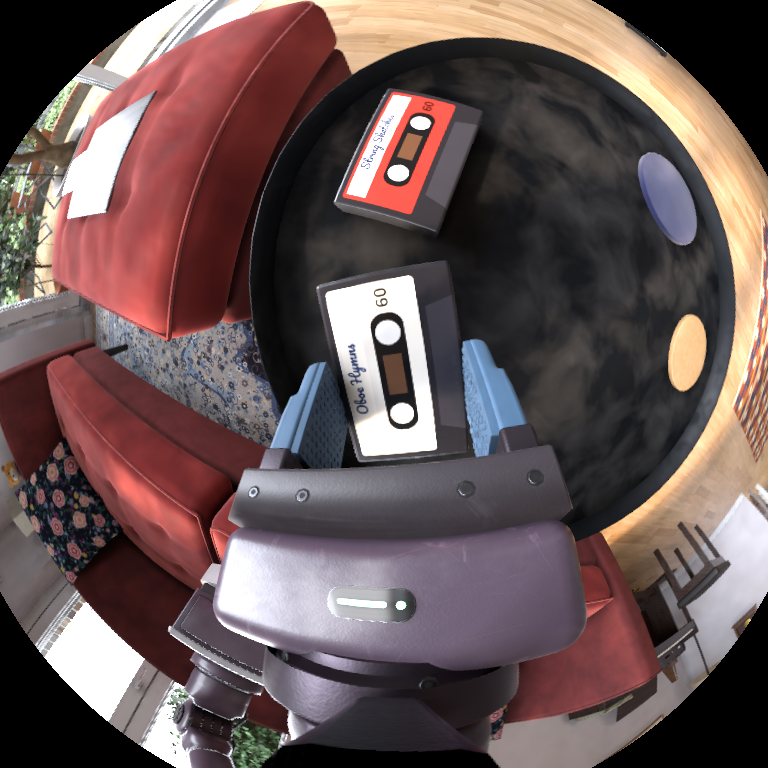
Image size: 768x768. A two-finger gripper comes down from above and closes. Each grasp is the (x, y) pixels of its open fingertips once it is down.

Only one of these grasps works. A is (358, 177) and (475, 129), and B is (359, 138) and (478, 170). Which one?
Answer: B

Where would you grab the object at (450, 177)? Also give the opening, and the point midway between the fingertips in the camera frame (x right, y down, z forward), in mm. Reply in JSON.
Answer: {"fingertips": [[351, 147], [477, 181]], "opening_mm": 86, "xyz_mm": [18, -142, 124]}

